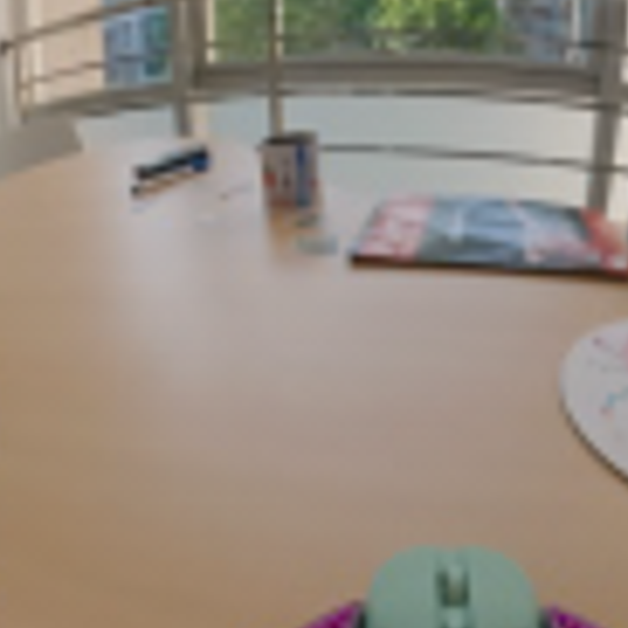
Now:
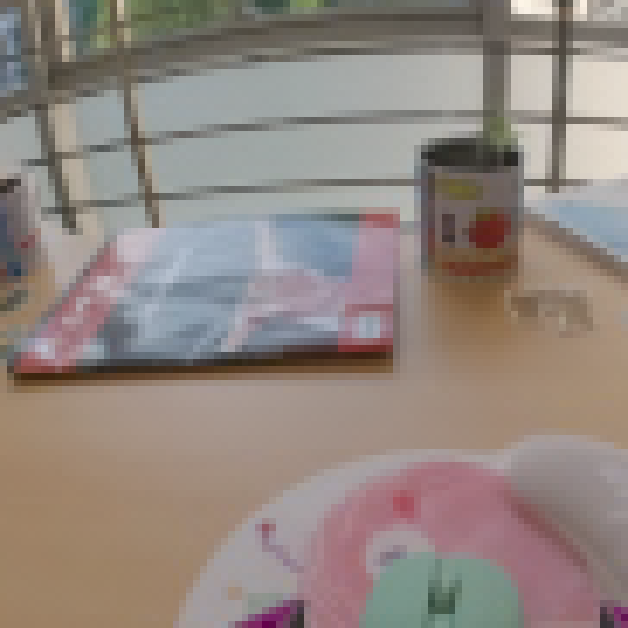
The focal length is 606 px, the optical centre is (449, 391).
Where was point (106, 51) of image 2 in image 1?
[255, 61]
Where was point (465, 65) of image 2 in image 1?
[577, 119]
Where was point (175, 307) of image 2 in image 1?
[475, 233]
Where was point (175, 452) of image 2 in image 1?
[518, 306]
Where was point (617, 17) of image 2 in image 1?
out of view
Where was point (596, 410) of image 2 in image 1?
out of view
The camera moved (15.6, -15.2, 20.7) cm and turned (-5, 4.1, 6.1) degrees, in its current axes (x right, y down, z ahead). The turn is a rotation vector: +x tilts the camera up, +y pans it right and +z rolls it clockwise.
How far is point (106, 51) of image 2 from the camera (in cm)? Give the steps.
Match in image 1: (255, 61)
Lens distortion: too large to triangulate
Depth ≈ 152.2 cm
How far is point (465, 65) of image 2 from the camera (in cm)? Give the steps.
Match in image 1: (577, 119)
Lens distortion: too large to triangulate
Depth ≈ 156.5 cm
